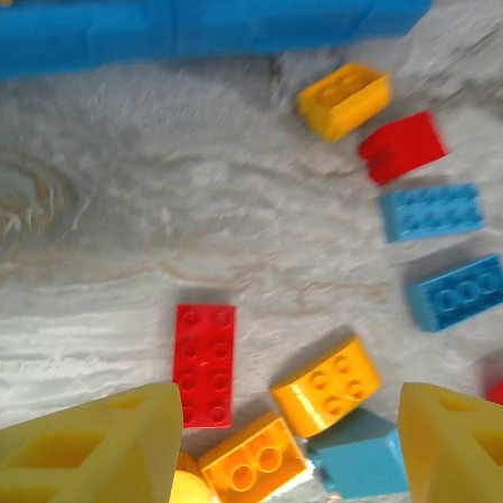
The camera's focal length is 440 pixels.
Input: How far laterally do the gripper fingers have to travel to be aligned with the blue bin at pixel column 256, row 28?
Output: That's 0.018 m left.
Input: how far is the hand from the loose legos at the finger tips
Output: About 0.158 m.
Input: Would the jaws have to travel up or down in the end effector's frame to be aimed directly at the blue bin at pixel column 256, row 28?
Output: Move up.
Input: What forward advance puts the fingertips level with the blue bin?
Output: 0.195 m from the fingertips.
